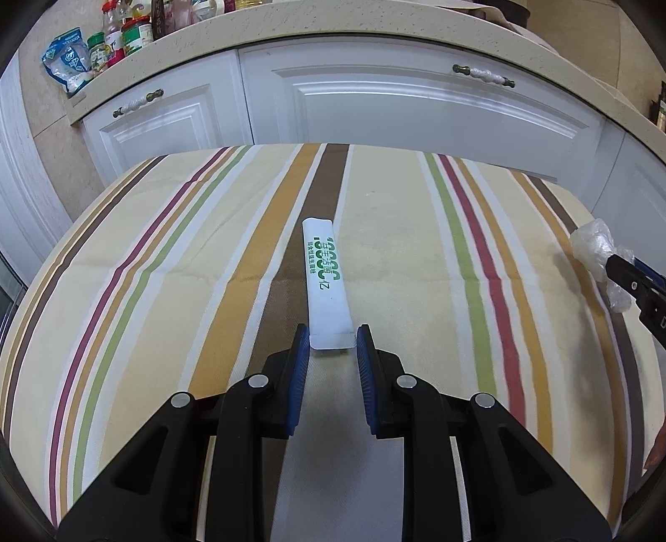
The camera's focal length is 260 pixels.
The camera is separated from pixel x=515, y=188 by 0.242 m.
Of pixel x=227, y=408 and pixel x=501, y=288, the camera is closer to pixel x=227, y=408.
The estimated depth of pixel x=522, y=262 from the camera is 0.168 m.
